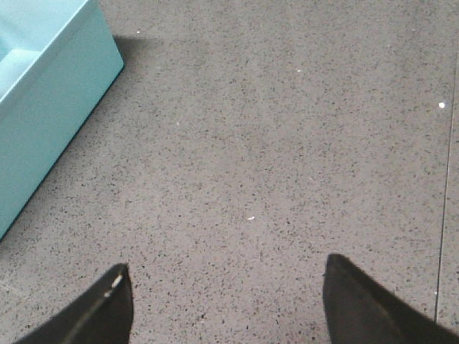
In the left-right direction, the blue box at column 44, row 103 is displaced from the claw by 19.4 cm to the left.
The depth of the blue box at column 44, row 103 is 41.3 cm.
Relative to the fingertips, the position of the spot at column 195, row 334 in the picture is lower.
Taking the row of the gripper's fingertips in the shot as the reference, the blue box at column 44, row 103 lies above it.
